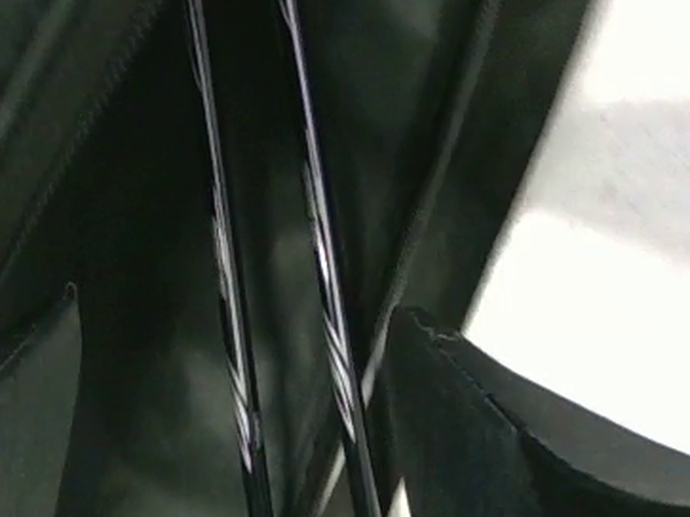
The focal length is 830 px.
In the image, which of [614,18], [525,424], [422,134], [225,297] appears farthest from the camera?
[225,297]

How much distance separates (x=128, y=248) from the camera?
0.651ft

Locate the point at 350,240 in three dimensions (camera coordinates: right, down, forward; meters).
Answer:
(0.001, -0.004, 0.195)

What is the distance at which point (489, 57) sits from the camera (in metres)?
0.169

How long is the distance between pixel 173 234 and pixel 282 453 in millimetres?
66

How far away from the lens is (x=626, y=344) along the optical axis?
0.182 meters

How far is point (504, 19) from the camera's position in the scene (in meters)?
0.165

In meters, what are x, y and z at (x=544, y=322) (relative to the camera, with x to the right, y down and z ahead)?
(0.043, 0.014, 0.187)

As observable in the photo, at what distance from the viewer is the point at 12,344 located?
0.369ft

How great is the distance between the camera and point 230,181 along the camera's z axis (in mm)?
196

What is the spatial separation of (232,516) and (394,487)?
2.09 inches

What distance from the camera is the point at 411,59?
174mm

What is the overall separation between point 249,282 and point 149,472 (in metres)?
0.064

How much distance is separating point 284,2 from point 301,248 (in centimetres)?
5.8

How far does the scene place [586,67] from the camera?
0.164 meters

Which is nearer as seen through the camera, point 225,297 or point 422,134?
point 422,134

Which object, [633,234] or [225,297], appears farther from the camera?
[225,297]

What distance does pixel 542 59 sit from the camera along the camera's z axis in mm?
166

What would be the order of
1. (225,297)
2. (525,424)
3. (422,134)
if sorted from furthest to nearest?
1. (225,297)
2. (422,134)
3. (525,424)

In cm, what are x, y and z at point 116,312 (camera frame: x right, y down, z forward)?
(-5.8, 1.4, 20.4)

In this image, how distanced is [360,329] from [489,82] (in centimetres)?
6.6

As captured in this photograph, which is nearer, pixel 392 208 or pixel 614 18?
pixel 614 18

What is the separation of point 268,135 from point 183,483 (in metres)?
0.104
